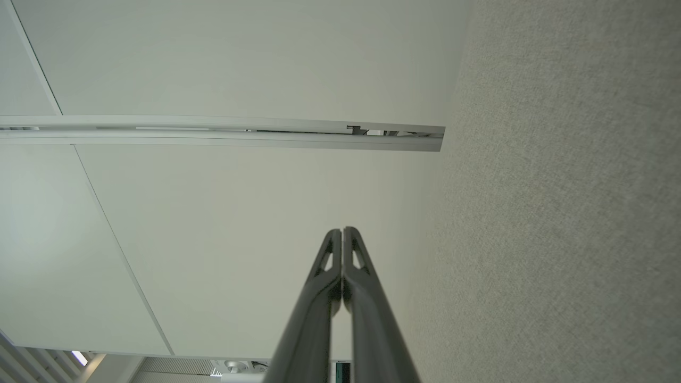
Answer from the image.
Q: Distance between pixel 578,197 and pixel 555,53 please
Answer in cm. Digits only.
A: 9.8
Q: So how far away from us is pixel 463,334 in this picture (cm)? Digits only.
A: 27.6
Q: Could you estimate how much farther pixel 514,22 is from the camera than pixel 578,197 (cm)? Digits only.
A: 7.8
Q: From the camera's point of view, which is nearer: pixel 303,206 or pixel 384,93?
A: pixel 384,93
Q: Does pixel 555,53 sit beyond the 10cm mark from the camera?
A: yes
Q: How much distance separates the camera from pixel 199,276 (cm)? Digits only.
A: 90.7
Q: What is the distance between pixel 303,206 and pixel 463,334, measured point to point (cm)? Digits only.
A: 56.1
